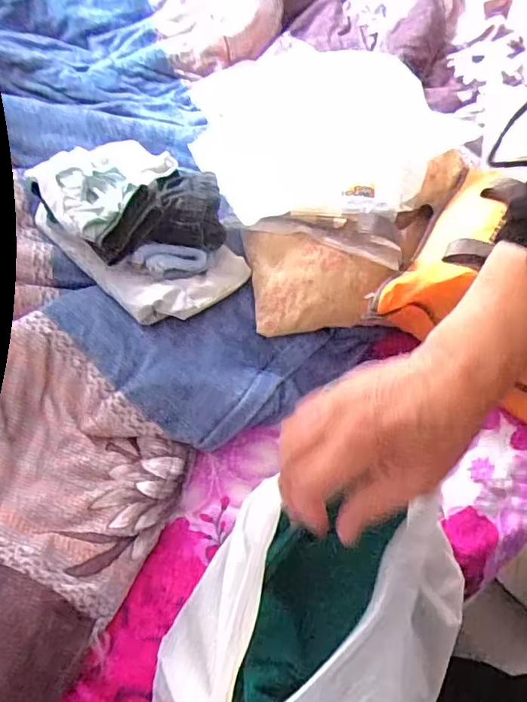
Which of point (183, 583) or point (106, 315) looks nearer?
point (183, 583)

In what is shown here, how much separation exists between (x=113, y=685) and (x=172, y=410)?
303 millimetres

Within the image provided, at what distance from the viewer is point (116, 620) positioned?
24.42 inches

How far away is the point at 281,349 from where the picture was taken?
0.764m

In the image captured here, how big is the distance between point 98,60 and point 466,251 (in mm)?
842

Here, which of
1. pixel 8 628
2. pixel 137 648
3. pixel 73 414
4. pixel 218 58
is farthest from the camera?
pixel 218 58

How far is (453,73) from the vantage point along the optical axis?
116.6 centimetres

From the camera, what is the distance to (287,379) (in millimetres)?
767

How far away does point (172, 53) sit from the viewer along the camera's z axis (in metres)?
1.116

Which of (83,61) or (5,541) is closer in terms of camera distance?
(5,541)

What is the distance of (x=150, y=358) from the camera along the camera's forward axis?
2.292ft

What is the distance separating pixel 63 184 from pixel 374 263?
443mm

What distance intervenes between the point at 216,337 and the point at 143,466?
0.187m

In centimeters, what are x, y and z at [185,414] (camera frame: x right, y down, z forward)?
(-9.8, 8.0, 70.2)

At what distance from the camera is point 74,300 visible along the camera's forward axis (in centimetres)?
76.0

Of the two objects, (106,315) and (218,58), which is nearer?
(106,315)

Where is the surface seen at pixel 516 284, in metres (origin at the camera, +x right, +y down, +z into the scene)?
(0.141, -0.037, 0.313)

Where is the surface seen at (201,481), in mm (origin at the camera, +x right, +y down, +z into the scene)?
(-80, 169, 724)

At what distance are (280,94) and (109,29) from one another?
1.258 ft

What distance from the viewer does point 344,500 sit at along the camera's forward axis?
33.2cm

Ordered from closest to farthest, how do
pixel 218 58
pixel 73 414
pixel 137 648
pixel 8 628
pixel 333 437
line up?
1. pixel 333 437
2. pixel 8 628
3. pixel 137 648
4. pixel 73 414
5. pixel 218 58

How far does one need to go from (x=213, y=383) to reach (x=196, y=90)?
26.24 inches

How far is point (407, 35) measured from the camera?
3.763 feet
